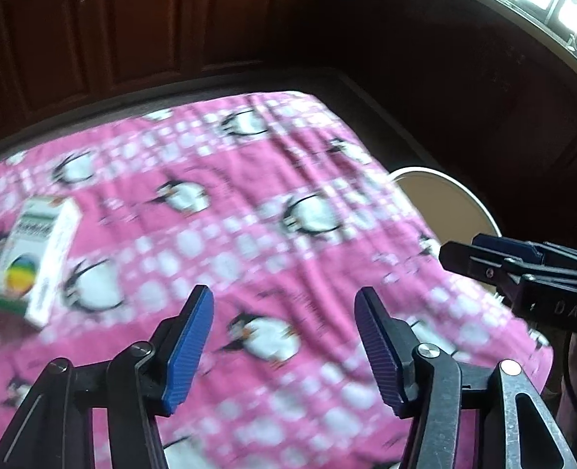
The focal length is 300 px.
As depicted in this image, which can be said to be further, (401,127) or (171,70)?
(401,127)

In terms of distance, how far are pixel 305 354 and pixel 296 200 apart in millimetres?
136

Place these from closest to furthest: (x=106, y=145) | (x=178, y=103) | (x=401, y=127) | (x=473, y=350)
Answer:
(x=473, y=350), (x=106, y=145), (x=178, y=103), (x=401, y=127)

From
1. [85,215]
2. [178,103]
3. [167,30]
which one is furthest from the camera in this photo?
[178,103]

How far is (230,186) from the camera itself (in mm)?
264

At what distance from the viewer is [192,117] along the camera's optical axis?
0.306 meters

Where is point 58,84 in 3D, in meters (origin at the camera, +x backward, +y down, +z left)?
(-0.784, -0.571, 0.894)

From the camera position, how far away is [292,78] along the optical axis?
1387mm

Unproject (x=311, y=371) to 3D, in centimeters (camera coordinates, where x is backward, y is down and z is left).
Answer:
(-18.8, 9.4, -1.6)

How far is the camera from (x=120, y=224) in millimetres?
222

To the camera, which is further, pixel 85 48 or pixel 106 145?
pixel 85 48

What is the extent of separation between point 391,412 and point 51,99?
1364 millimetres

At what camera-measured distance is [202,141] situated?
28.9 centimetres

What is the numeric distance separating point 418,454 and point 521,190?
114.8 centimetres

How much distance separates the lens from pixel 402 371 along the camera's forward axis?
0.071 meters

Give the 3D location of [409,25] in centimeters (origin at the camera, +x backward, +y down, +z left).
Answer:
(-95.2, -87.2, -51.9)

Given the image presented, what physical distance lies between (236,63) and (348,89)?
0.616 metres

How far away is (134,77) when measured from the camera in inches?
38.40

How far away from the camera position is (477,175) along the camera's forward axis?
98.3 centimetres

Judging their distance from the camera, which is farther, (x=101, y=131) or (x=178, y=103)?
(x=178, y=103)

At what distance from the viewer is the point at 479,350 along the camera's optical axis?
0.187m

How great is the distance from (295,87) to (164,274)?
136.9cm

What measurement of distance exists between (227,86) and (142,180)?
1198 mm
